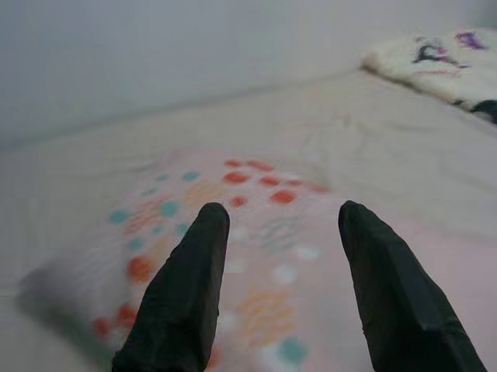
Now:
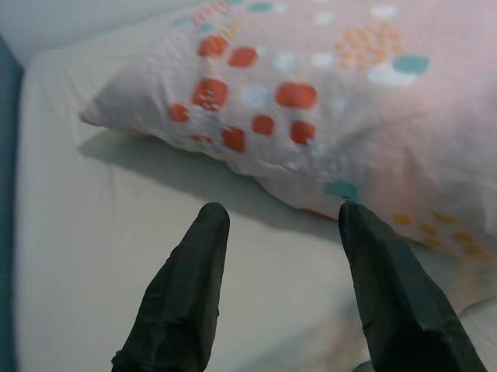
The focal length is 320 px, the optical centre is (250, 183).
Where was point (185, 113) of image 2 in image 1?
[107, 330]
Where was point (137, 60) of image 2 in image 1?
[71, 258]
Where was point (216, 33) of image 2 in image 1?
[143, 255]
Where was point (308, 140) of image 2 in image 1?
out of view
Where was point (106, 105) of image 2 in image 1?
[38, 290]
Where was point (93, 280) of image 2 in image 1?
out of view
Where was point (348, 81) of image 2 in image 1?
[243, 355]
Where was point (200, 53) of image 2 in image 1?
[127, 278]
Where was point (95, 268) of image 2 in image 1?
out of view
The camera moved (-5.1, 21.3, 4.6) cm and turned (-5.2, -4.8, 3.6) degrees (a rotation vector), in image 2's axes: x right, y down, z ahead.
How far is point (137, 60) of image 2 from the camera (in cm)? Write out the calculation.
In image 1: (71, 258)
Lens distortion: small
Corrected for the turn = (71, 258) rotated by (5.2, 4.8, -3.6) degrees = (111, 235)
Parallax in y = 235 - 60 = 175 px
Pixels from centre = 235 - 183 = 52 px
Depth = (focal length × move down - pixels from centre × move ahead) / parallax = (320 × 21.3 - 52 × 4.6) / 175 = (6816 - 239.2) / 175 = 6576.8 / 175 = 37.6 cm
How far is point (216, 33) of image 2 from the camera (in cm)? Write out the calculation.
In image 1: (143, 255)
Lens distortion: small
Corrected for the turn = (143, 255) rotated by (5.2, 4.8, -3.6) degrees = (177, 229)
Parallax in y = 229 - 33 = 196 px
Pixels from centre = 229 - 183 = 46 px
Depth = (focal length × move down - pixels from centre × move ahead) / parallax = (320 × 21.3 - 46 × 4.6) / 196 = (6816 - 211.6) / 196 = 6604.4 / 196 = 33.7 cm
